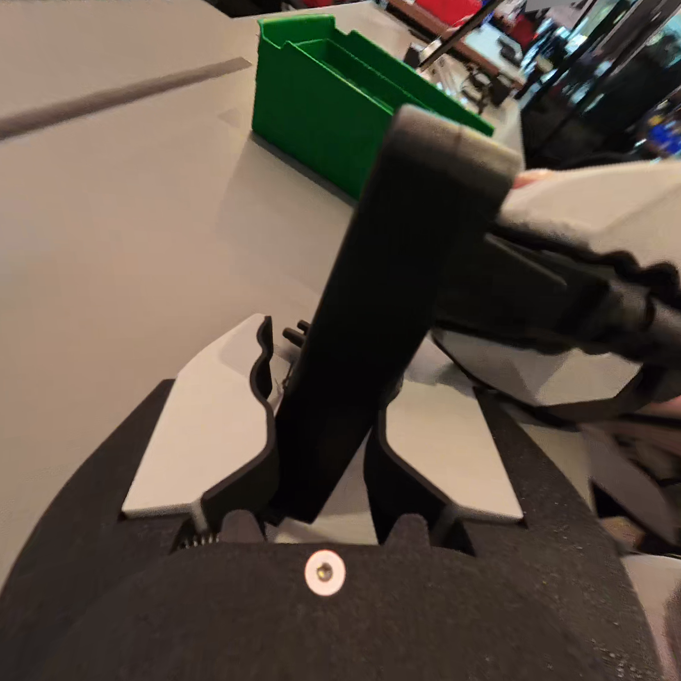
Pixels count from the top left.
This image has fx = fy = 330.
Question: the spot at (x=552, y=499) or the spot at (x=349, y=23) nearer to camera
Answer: The spot at (x=552, y=499)

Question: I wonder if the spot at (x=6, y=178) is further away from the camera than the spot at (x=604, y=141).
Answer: No

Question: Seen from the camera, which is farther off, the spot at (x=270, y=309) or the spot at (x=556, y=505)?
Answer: The spot at (x=270, y=309)

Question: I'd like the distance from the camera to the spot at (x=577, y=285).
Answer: 7.8 centimetres

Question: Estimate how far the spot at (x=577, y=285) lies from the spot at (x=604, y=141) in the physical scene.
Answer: 233.5 centimetres

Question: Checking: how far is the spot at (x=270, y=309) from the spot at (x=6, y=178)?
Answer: 20.8 centimetres

